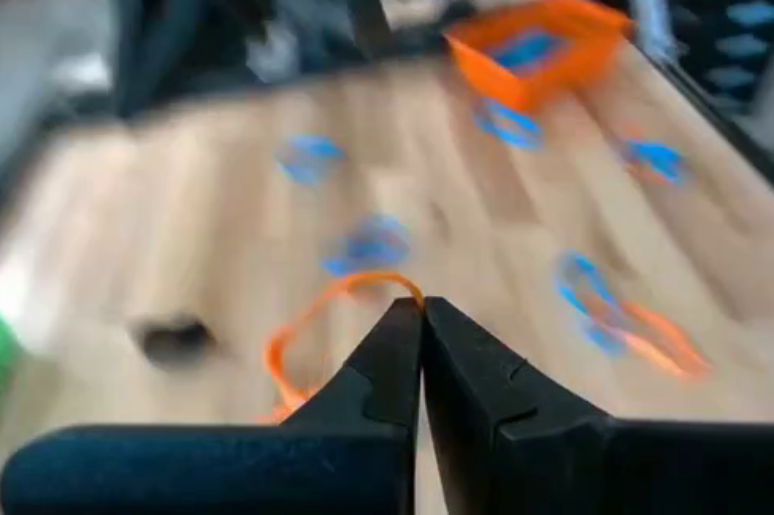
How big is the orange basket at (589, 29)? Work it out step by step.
Actual span: about 17.0 cm
Opposite edges: (465, 78), (630, 23)
Apparent span = sqrt((630 - 465)^2 + (78 - 23)^2) = 174 px
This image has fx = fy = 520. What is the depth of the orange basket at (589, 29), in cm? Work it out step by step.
Depth = focal length * actual span / apparent span = 520 * 17.0 / 174 = 50.8 cm
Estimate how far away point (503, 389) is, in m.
0.066
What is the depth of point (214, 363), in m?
0.378
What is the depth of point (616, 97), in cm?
51.6
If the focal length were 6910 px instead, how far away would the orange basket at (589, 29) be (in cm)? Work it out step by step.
Depth = focal length * actual span / apparent span = 6910 * 17.0 / 174 = 675.1 cm
